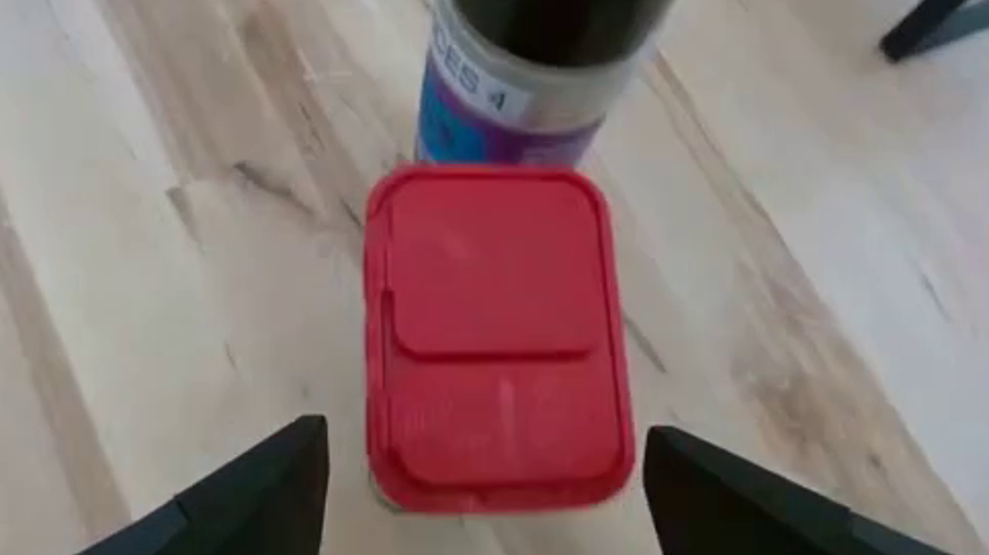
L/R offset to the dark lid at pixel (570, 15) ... Right: 1.4 cm
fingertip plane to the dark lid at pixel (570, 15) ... 2.9 cm
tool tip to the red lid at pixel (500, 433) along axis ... 0.6 cm
